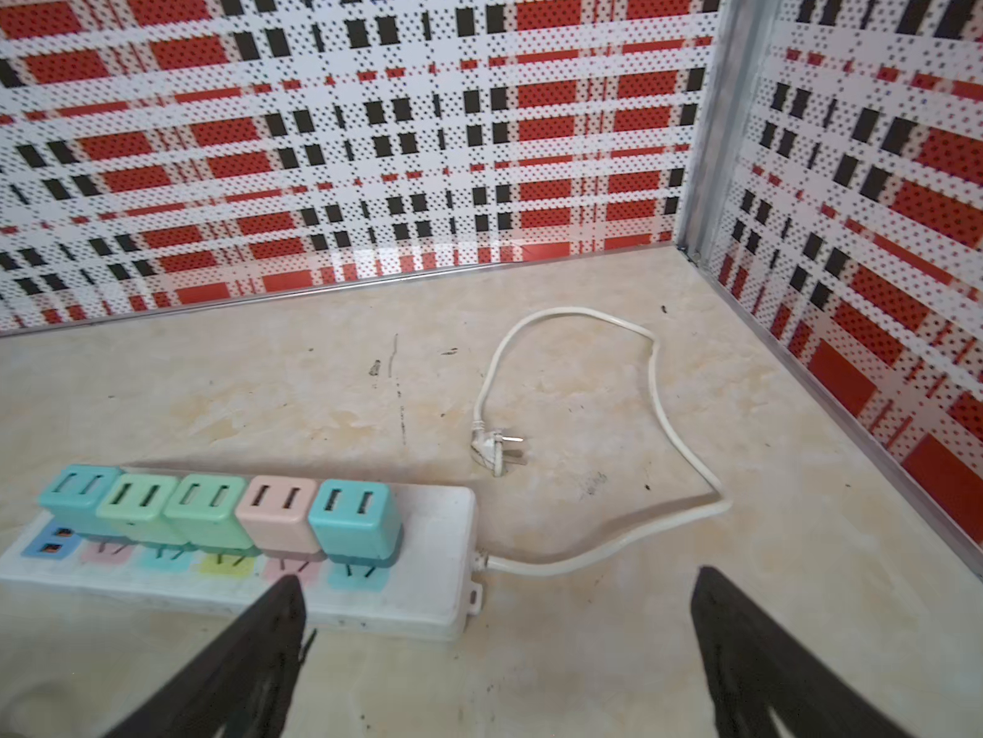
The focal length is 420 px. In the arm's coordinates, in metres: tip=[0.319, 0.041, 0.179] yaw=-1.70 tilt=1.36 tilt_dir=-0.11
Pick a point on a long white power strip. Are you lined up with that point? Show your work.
Long white power strip: pixel (426, 578)
Going straight down, the gripper lands: below the picture
Offset right in the picture ≈ -0.047 m
Offset up in the picture ≈ 0.068 m
Picture right, in the arm's axes = (cos(yaw), sin(yaw)) = (cos(-1.70), sin(-1.70)) = (-0.129, -0.992)
Picture up, in the arm's axes = (-sin(yaw), cos(yaw)) = (0.992, -0.129)
Move = offset right × picture right + offset up × picture up = -0.047 × (-0.129, -0.992) + 0.068 × (0.992, -0.129) = (0.074, 0.038) m
Target = tip + move = (0.319, 0.041) + (0.074, 0.038) = (0.393, 0.079) m
Length of the move = √(0.074² + 0.038²) = 0.083 m
Lined up (within 0.02 m)? 0.083 ≥ 0.02, so no
